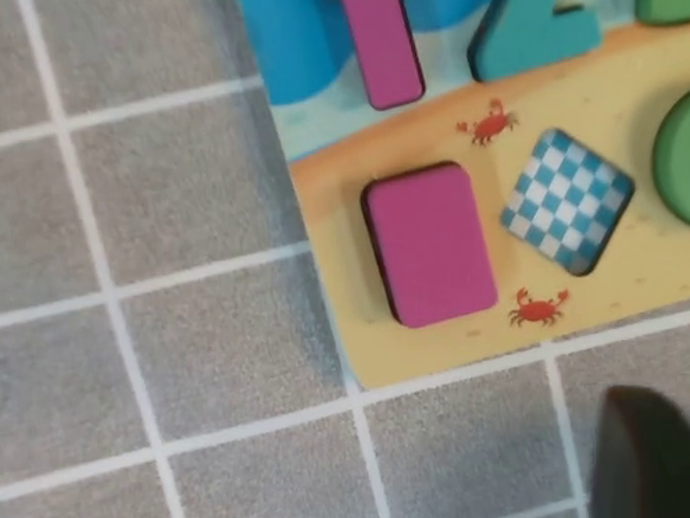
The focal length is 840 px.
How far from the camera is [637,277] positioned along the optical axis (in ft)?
0.636

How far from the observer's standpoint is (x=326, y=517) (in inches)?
8.06

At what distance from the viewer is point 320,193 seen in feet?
0.624

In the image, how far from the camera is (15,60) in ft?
0.631

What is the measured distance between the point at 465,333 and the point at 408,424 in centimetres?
2.7

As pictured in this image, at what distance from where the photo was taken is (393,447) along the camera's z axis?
20.3 centimetres

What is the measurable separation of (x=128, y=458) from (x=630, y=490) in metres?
0.139

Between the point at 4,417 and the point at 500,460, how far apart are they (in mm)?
117

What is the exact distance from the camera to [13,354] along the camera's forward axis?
20.0cm

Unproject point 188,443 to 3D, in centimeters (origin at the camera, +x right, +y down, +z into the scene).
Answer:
(-3.7, 4.4, 20.2)

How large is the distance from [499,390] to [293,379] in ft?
0.162

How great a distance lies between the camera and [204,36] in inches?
7.56

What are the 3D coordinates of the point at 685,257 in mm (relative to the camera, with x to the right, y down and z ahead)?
(79, 0, 193)

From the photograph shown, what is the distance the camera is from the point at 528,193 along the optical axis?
0.625ft

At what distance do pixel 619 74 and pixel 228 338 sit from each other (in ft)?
0.354

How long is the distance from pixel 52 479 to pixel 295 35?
0.117 meters

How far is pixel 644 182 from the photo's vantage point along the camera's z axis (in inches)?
7.52

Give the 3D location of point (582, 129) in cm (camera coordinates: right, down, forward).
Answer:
(5.4, -2.9, 18.9)
